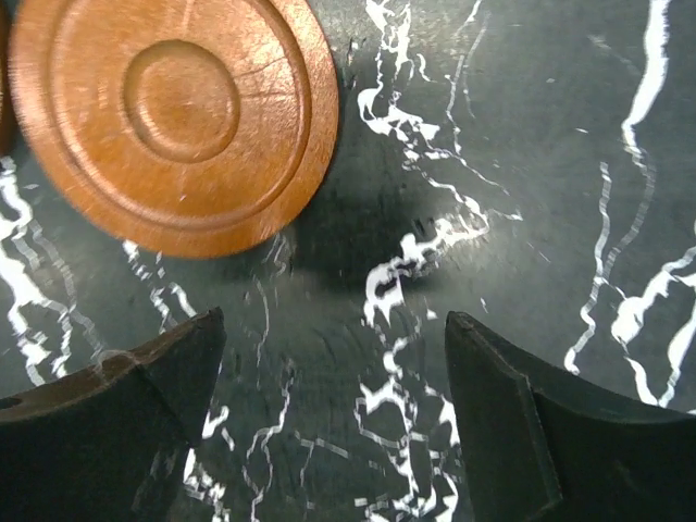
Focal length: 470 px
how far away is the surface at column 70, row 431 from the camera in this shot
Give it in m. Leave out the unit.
0.068
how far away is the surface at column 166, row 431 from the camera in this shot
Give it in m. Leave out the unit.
0.104
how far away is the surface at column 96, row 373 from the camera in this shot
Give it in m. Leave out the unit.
0.094
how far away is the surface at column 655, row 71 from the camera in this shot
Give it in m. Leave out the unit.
0.165
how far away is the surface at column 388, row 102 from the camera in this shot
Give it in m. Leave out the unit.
0.170
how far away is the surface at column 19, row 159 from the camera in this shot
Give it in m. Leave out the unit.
0.179
